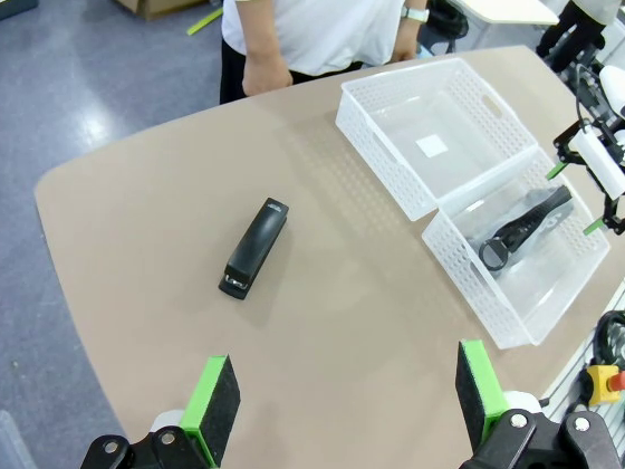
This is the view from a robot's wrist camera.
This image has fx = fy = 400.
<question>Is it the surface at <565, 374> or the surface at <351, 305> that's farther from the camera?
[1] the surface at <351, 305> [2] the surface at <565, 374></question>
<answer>[2]</answer>
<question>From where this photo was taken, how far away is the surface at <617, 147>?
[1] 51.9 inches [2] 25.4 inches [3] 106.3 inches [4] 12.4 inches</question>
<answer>[4]</answer>
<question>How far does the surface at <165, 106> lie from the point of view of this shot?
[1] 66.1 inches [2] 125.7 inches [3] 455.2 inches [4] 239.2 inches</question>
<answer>[1]</answer>
